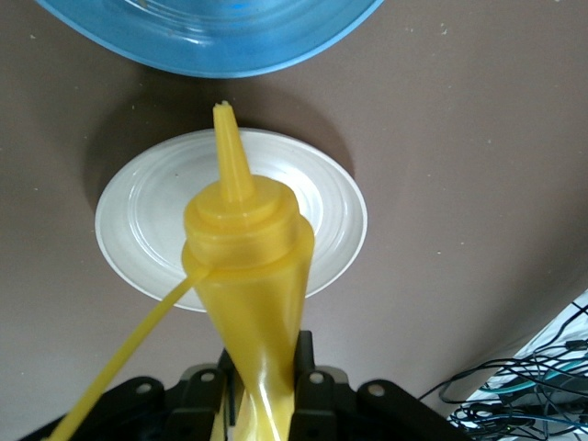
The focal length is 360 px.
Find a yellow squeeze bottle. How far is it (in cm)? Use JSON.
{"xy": [250, 238], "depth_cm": 10.3}
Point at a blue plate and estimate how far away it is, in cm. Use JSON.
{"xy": [209, 39], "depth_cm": 18.2}
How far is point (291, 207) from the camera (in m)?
0.110
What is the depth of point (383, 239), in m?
0.338
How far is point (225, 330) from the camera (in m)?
0.116
